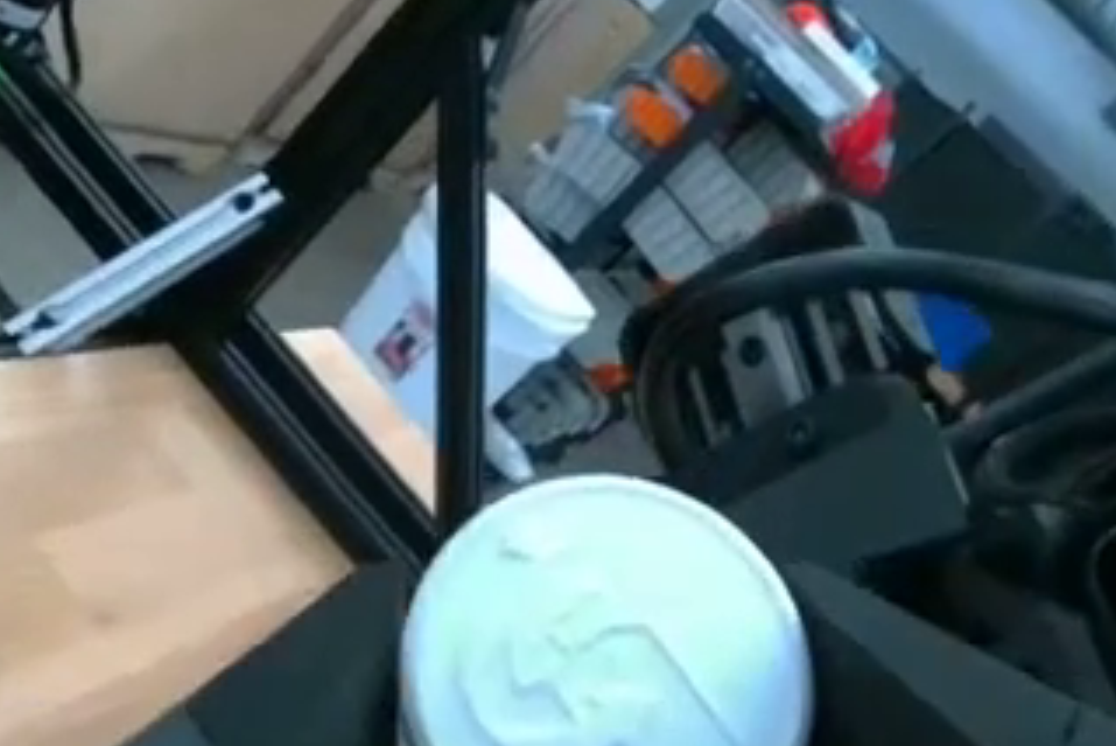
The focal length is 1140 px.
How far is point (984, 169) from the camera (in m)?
4.094
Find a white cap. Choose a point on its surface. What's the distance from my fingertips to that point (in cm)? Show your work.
Where the fingertips would meet: at (580, 609), depth ≈ 10.9 cm
White cap: at (603, 663), depth ≈ 9.1 cm
Forward = object depth − fingertip depth = 9.1 − 10.9 = -1.8 cm
Right of the fingertips ≈ 0.0 cm
Down from the fingertips ≈ 0.1 cm
Straight-line distance = √(forward² + right² + down²) = √((-1.8)² + 0.0² + 0.1²) = 1.8 cm
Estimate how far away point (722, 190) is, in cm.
256.1
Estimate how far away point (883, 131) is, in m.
2.821
